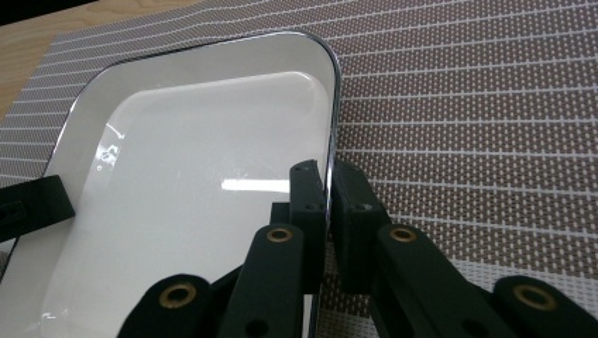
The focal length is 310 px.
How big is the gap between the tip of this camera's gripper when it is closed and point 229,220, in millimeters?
39

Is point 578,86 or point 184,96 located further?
point 184,96

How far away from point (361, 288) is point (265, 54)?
4.20 inches

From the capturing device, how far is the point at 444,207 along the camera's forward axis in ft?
0.34

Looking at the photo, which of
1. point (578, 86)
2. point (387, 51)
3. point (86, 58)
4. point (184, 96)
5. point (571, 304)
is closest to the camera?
point (571, 304)

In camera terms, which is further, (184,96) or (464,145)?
(184,96)

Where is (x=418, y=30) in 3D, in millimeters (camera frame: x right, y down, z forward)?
(54, -62, 136)

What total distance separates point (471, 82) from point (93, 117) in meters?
0.19

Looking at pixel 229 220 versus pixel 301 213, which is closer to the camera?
pixel 301 213

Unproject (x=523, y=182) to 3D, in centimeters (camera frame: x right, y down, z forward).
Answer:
(7.3, 0.4, 9.8)

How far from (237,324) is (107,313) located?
0.11 meters

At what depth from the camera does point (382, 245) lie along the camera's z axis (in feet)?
0.21

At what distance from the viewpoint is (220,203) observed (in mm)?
125

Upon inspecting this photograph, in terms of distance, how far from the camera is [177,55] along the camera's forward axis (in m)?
0.15

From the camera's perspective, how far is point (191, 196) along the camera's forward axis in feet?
0.45

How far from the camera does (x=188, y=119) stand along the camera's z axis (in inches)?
6.41

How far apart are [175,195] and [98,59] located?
0.17 meters

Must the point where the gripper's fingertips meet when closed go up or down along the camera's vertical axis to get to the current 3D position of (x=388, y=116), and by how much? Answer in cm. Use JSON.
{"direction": "up", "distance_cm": 2.8}

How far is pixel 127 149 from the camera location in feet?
0.56

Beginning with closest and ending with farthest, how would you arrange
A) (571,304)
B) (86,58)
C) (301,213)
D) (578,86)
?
(571,304) → (301,213) → (578,86) → (86,58)

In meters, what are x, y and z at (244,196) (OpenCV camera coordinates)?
(-0.021, 0.011, 0.121)

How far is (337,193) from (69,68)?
10.60 inches

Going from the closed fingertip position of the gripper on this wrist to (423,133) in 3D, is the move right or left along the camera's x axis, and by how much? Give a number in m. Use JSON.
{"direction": "right", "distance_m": 0.039}

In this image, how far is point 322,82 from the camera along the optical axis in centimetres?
12.9

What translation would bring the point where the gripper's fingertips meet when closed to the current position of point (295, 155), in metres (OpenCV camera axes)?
(-0.010, -0.012, 0.006)

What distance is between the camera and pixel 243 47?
13.7cm

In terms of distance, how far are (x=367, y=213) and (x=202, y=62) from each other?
0.12 metres
